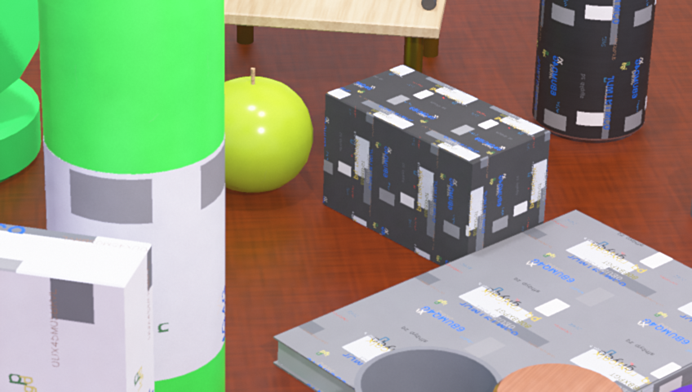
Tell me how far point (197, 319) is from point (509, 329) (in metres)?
0.19

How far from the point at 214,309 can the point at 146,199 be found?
8.3cm

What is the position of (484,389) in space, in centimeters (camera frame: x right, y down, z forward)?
(6.5, 9.1, 105.3)

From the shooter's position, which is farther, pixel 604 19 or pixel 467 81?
pixel 467 81

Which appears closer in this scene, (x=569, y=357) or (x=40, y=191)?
(x=569, y=357)

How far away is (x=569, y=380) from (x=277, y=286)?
0.31m

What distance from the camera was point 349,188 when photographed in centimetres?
133.7

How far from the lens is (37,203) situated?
53.31 inches

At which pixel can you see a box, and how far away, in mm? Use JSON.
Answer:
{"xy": [432, 165], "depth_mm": 1275}

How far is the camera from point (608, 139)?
1442 millimetres

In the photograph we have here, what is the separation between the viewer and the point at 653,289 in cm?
124.6

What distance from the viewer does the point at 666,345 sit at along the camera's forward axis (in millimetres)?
1192

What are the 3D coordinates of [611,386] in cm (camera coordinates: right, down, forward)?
(11.8, 8.4, 99.2)

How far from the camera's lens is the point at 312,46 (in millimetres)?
1574

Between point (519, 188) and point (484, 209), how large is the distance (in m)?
0.03

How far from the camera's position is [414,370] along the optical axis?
3.497 feet

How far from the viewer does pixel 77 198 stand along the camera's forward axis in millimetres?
1066

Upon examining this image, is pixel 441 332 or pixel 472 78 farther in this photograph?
pixel 472 78
